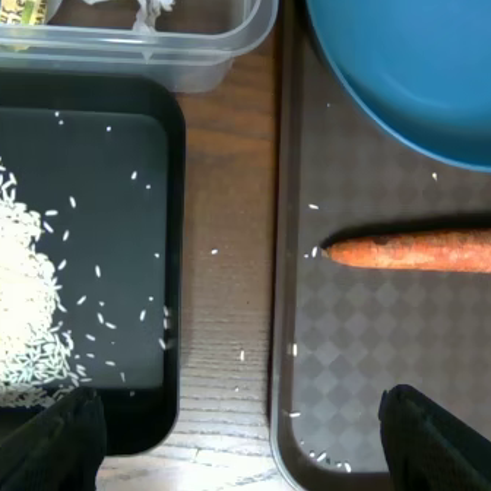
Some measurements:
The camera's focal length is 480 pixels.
Q1. In which horizontal direction in the image must the small pale blue bowl seen at column 463, row 57 be moved to line up with the gripper?
A1. left

Q2. gripper goes 10 cm forward, fingertips short of the black tray seen at column 120, row 138? (yes/no)
A2. yes

Q3. Going by the photo, to move the black tray seen at column 120, row 138 to where the small pale blue bowl seen at column 463, row 57 is, would you go right or left?
A3. right

Q4. Which vertical direction in the frame gets the small pale blue bowl seen at column 463, row 57 over to the black tray seen at column 120, row 138?
A4. down

